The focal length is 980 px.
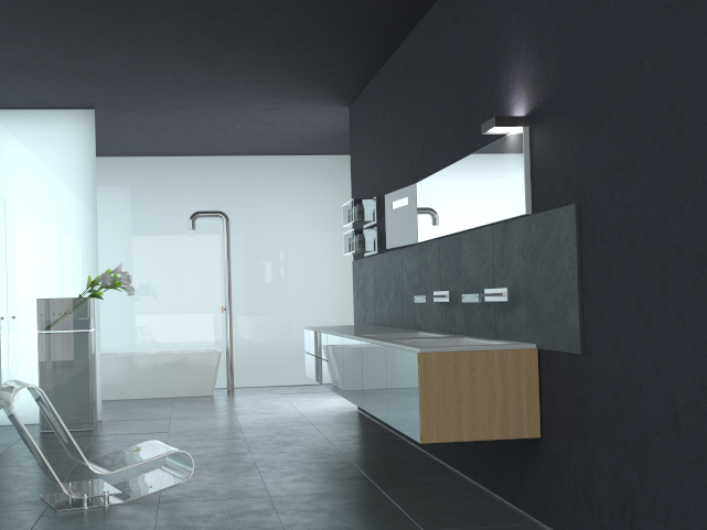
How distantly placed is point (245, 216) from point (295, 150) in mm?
1348

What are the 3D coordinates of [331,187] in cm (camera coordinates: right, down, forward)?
(-37, -127, 1612)

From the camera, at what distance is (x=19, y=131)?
1161 cm

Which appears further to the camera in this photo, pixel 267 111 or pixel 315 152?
pixel 315 152

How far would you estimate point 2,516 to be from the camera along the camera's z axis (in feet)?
21.1

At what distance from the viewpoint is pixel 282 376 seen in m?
15.9

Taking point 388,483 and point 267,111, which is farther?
point 267,111

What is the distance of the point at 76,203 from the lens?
11692mm

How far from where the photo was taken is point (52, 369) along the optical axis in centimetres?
1080

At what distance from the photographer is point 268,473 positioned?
25.7ft

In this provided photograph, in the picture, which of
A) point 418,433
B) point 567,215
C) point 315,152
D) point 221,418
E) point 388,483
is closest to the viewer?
point 567,215

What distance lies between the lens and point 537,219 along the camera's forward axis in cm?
579

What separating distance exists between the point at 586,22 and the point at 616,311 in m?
1.51

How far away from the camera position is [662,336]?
4.35 metres

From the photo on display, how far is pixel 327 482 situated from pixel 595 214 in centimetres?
336

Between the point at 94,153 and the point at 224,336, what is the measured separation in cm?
481

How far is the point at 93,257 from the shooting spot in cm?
1170

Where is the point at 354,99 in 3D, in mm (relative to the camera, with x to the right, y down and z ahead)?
(11, -1991, 11810)

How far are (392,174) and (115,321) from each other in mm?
7200

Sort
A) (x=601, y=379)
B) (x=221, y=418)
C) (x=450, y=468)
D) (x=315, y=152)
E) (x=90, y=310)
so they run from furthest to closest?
(x=315, y=152) > (x=221, y=418) > (x=90, y=310) > (x=450, y=468) > (x=601, y=379)

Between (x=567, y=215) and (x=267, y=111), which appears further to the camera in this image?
(x=267, y=111)

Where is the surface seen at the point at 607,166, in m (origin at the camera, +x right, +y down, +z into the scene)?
(1.25, -0.48, 4.88)

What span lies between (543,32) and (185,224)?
10711 millimetres
